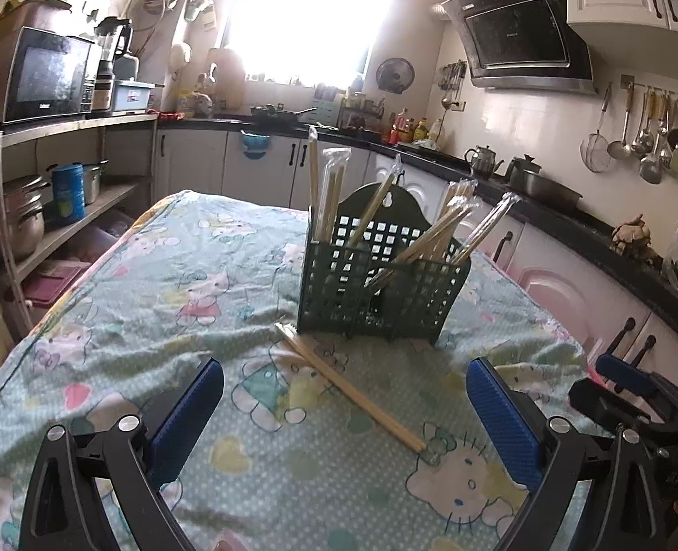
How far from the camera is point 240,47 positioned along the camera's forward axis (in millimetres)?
1664

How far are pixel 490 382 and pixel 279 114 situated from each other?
172.1 cm

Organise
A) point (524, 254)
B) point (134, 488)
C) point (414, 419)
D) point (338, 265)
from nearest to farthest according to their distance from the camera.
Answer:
1. point (134, 488)
2. point (414, 419)
3. point (338, 265)
4. point (524, 254)

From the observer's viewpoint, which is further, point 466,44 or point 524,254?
point 466,44

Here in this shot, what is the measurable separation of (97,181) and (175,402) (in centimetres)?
133.3

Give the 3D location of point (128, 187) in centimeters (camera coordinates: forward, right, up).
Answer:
(114.3, -101.8, 42.9)

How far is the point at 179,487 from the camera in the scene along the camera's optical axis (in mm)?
141

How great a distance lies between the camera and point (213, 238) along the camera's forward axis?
480 millimetres

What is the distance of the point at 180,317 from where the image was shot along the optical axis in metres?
0.294

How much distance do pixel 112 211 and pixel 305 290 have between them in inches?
52.85

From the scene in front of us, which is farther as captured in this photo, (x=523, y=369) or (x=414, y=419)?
(x=523, y=369)

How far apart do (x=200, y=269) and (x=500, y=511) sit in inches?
17.41

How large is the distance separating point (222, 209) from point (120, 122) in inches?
35.04

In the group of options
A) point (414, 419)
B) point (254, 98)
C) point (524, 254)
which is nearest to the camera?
point (414, 419)

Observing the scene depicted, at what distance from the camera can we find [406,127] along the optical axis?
1.809 meters

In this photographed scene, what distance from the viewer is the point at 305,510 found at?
15.2cm

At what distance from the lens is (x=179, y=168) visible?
4.766 feet

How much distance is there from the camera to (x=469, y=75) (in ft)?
5.034

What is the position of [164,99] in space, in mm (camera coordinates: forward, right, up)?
(1451, -1133, 1143)

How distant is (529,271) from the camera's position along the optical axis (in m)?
0.610

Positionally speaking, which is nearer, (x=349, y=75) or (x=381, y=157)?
(x=381, y=157)

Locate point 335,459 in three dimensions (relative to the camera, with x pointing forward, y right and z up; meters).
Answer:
(0.195, -0.003, -0.138)

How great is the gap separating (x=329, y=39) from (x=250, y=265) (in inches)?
87.97
